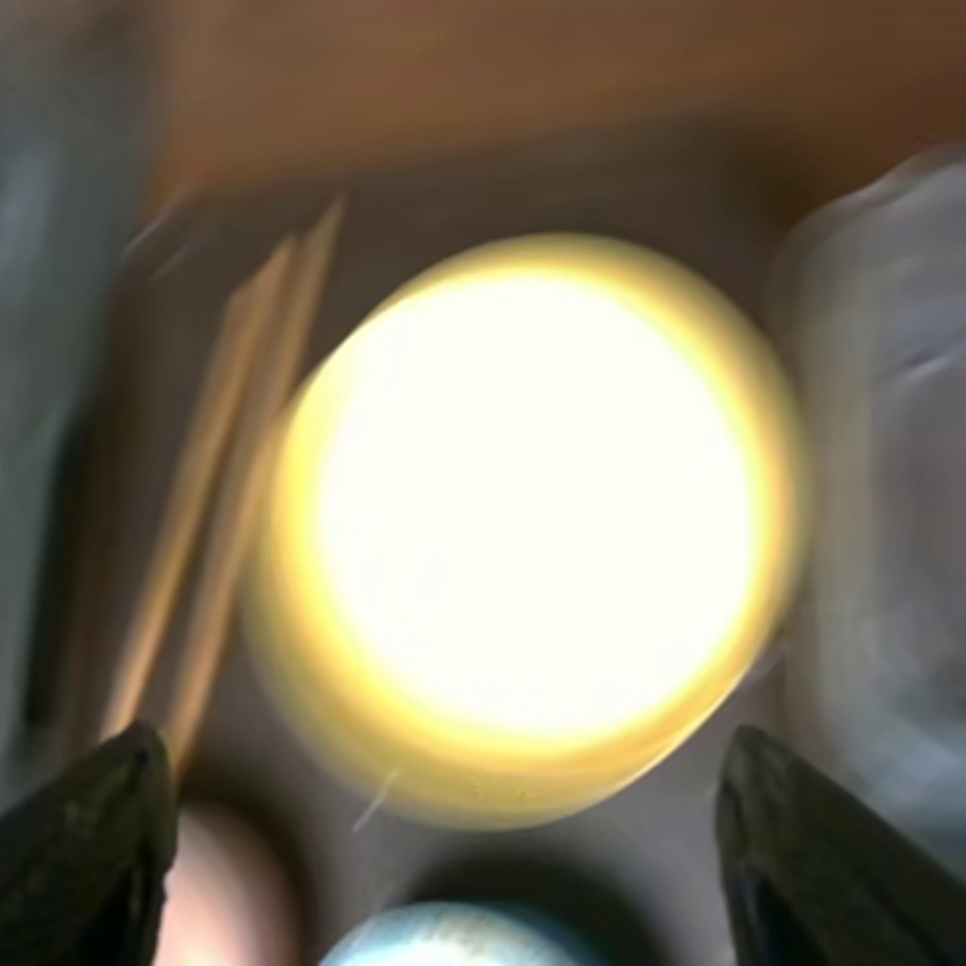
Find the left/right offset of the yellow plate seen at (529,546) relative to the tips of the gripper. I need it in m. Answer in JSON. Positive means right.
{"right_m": 0.033}
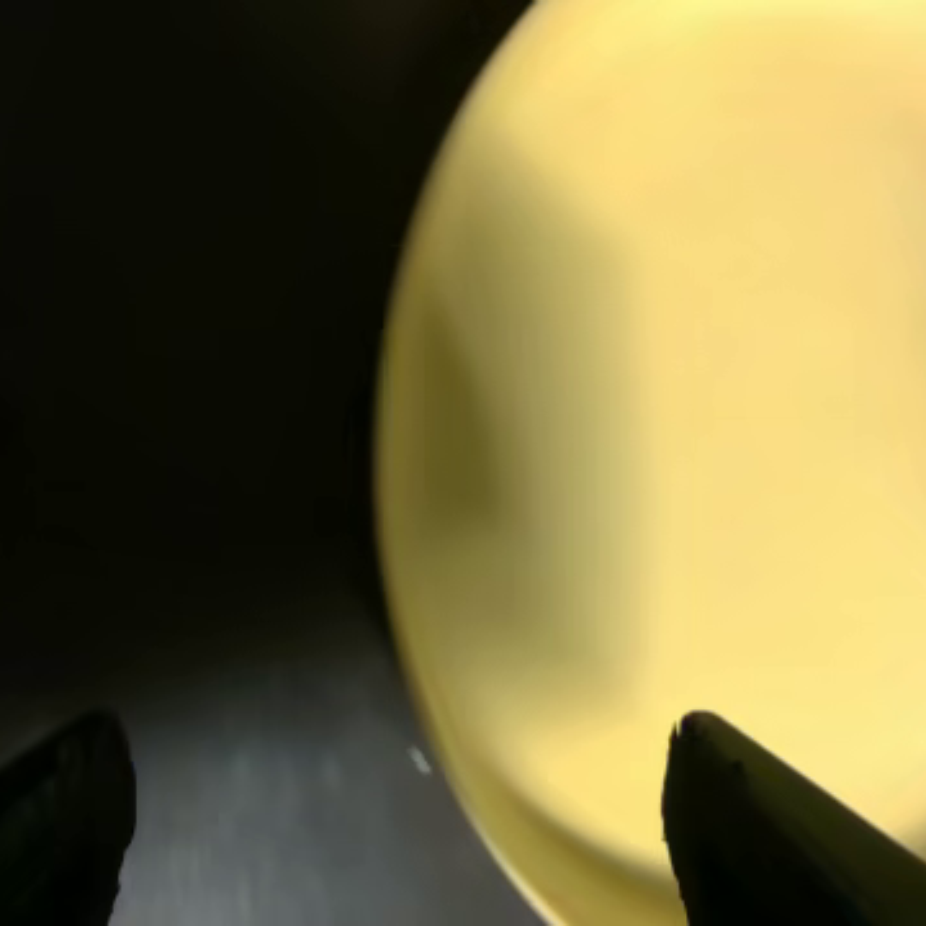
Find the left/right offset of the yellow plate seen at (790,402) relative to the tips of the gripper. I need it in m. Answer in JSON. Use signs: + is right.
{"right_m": 0.072}
